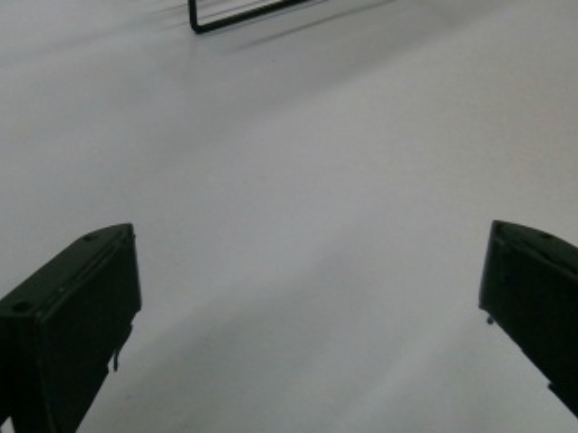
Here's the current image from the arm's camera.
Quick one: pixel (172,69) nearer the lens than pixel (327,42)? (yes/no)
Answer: yes
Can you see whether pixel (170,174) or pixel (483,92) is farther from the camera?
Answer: I think pixel (483,92).
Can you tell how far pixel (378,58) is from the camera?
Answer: Depth: 23.5 centimeters.
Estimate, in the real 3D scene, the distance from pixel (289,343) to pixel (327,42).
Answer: approx 18.5 centimeters
